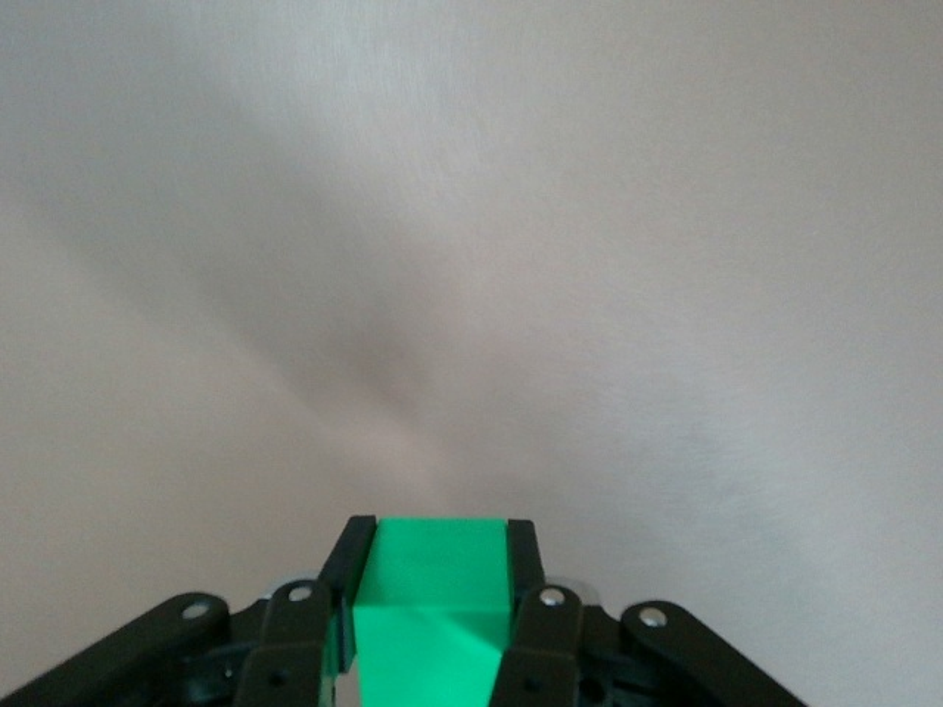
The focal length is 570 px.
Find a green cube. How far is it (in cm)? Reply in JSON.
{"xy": [433, 597], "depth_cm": 12.0}
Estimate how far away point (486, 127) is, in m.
0.22
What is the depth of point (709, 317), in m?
0.23
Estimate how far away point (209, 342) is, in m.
0.24
